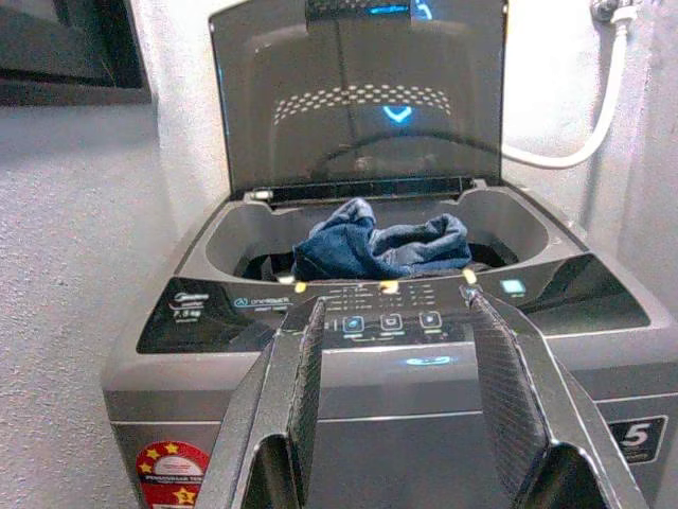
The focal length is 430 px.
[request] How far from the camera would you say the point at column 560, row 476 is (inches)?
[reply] 2.6 in.
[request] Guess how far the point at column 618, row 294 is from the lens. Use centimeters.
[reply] 39.1 cm.
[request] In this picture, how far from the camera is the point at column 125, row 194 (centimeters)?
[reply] 71.1 cm.
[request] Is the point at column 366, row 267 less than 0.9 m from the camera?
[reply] Yes.
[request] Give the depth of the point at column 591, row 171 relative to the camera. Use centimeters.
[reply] 93.6 cm.
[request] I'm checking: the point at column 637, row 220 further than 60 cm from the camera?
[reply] Yes.
